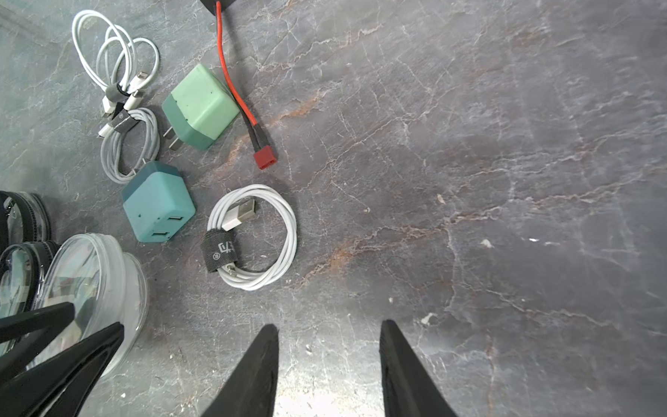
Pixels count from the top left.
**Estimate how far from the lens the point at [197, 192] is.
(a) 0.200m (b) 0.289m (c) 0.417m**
(a) 0.200m

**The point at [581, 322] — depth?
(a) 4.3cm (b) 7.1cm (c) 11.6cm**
(c) 11.6cm

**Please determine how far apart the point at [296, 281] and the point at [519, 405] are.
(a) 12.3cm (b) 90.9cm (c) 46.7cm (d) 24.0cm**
(a) 12.3cm

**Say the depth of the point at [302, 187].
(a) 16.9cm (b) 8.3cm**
(a) 16.9cm

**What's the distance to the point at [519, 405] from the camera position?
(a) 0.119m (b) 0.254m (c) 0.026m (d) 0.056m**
(a) 0.119m

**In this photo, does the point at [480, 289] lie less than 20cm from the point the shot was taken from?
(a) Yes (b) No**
(a) Yes

